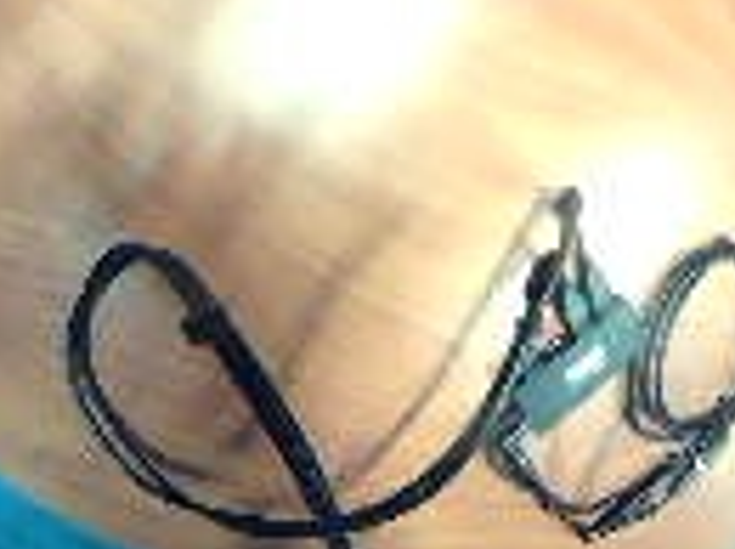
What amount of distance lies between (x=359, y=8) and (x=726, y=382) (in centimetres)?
37.8

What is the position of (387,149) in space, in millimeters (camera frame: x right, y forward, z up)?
(8, 187, 55)

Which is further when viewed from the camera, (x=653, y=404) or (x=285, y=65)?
(x=653, y=404)

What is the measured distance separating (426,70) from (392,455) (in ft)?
0.63

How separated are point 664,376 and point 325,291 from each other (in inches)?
9.23

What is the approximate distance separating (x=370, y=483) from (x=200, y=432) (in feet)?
0.28

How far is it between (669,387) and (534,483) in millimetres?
120

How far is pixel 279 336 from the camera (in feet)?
0.65

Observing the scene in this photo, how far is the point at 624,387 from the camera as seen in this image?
0.25m

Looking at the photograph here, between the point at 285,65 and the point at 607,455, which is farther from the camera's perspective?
the point at 607,455

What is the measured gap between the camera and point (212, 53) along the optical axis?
0.17 m

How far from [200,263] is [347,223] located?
65mm

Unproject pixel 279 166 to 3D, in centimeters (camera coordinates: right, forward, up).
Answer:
(-3.8, 18.2, 4.3)

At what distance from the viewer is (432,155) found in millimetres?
191

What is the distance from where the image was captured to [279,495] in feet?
0.71

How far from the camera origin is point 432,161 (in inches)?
7.56

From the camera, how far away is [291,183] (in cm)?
18.5

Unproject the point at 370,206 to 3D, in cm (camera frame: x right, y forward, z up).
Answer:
(0.1, 19.2, 3.0)

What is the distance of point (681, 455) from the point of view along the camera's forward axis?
26.1 centimetres

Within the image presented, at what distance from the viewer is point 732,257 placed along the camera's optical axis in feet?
0.76
